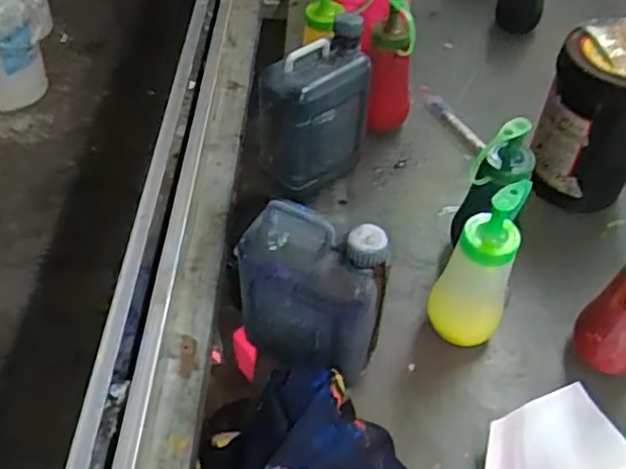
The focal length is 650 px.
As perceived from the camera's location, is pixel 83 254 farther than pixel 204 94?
Yes

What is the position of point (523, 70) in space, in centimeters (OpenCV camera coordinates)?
(27.8, -21.7, 86.4)

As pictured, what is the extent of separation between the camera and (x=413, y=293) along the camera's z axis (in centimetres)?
61.0

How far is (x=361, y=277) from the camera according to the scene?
1.486ft

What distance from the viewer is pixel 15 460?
1259 mm

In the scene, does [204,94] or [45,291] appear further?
[45,291]

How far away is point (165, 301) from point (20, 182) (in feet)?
4.35

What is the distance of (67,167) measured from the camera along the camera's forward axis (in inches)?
69.48

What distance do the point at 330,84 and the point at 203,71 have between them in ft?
0.84

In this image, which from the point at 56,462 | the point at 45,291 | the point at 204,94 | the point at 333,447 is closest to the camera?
the point at 333,447

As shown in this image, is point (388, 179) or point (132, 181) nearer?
point (388, 179)

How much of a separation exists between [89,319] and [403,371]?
1071 mm

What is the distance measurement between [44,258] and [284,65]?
3.923ft

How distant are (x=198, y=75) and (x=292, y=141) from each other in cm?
25.4

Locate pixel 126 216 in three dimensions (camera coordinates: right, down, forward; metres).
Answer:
(-0.478, -0.045, 1.676)

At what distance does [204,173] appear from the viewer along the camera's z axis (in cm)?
71.5

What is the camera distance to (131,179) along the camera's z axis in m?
1.78

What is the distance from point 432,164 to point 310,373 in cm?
34.9

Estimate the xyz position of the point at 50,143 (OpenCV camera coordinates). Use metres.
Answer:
(-0.734, -0.256, 1.830)

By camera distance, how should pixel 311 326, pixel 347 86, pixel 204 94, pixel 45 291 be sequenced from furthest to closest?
pixel 45 291
pixel 204 94
pixel 347 86
pixel 311 326

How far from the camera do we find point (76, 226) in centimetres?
165.2

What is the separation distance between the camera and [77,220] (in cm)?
165.8

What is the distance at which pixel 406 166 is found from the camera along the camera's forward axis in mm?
726
